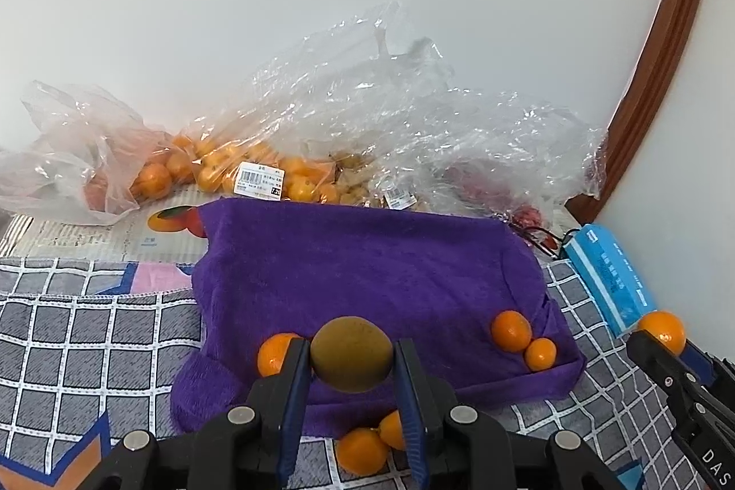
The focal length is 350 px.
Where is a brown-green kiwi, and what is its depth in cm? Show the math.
Position in the image: (351, 351)
Edges: (317, 332), (385, 376)
Size in the image = sqrt((385 - 317)^2 + (376 - 332)^2) = 81 px
Actual size ≈ 2.7 cm
Depth = focal length * actual size / size in the image = 350 * 2.7 / 81 = 11.7 cm
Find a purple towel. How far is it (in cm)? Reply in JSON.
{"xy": [281, 266], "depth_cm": 31.9}
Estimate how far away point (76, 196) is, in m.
0.227
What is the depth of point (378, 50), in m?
0.304
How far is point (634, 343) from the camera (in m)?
0.145
